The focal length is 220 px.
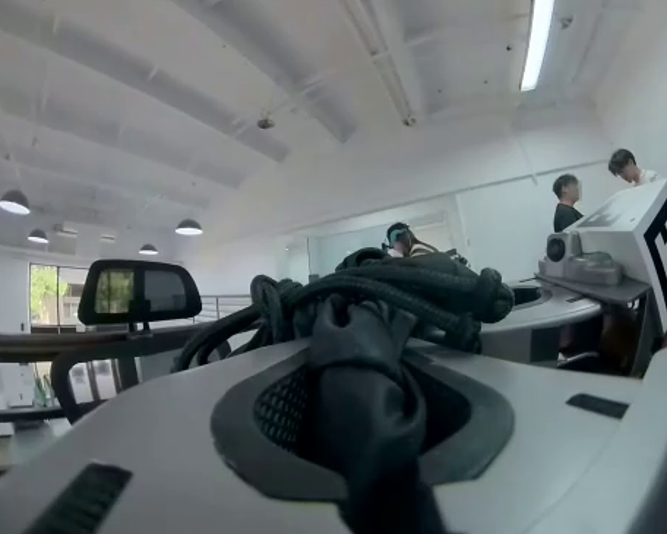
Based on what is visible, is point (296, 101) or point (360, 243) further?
point (360, 243)

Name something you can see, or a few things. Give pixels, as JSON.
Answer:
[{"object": "black bag strap", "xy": [362, 405]}]

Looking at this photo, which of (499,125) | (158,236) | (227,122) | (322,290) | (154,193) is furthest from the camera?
(158,236)

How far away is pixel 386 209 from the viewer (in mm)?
3389

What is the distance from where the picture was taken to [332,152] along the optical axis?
11.763ft

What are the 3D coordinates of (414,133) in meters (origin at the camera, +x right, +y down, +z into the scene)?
(1.255, -2.048, 2.871)

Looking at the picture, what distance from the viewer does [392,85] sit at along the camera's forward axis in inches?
81.85

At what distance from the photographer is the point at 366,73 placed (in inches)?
81.54

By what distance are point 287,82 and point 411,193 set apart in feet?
7.77

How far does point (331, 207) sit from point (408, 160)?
5.051 feet

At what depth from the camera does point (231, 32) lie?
1415 millimetres

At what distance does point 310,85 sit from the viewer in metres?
2.25

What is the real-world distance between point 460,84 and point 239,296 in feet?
19.02

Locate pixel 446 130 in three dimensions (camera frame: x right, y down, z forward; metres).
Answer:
(1.697, -2.001, 2.631)

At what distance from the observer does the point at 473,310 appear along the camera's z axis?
3.55 inches

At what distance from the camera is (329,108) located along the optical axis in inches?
109.25

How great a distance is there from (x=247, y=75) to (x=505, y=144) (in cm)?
367.1

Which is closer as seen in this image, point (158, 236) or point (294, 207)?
point (294, 207)
